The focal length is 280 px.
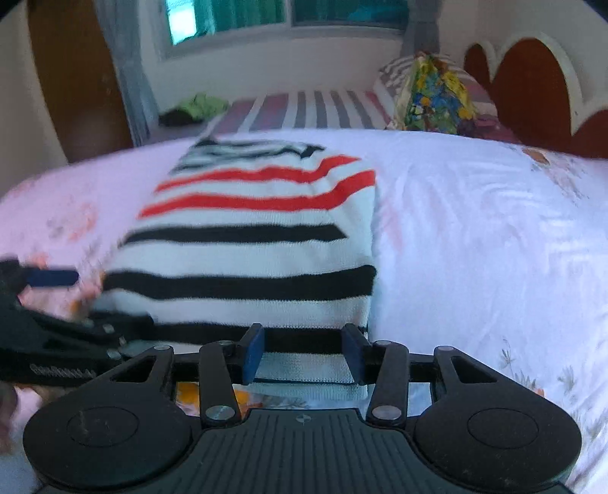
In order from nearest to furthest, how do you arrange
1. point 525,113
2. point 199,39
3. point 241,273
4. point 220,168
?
point 241,273, point 220,168, point 525,113, point 199,39

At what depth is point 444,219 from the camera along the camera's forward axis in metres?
0.272

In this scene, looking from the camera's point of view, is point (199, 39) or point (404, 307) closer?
point (404, 307)

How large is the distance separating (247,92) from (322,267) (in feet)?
5.940

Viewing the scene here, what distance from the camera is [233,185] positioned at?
0.240m

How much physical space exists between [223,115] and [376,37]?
108.3cm

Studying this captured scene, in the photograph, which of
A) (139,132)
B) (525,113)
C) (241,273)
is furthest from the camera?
(139,132)

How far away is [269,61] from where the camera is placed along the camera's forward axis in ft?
4.717

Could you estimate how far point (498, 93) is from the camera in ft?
3.381

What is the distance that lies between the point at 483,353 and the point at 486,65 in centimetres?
173.9

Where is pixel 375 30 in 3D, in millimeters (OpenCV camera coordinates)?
(443, -1455, 1279)

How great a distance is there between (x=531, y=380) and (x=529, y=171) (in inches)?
14.52

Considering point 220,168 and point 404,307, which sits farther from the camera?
point 220,168

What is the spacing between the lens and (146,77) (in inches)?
54.61

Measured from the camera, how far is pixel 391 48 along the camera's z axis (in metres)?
1.344

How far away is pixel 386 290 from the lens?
219mm

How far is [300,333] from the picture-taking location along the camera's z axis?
16.5cm

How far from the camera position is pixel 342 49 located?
1379mm

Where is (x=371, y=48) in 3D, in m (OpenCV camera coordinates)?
(0.418, -1.344, 1.358)

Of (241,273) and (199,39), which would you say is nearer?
(241,273)

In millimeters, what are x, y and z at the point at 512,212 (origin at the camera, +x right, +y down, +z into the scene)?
(253, -61, 273)

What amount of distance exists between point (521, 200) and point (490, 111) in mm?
1010

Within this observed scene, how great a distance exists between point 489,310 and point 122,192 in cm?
47.9
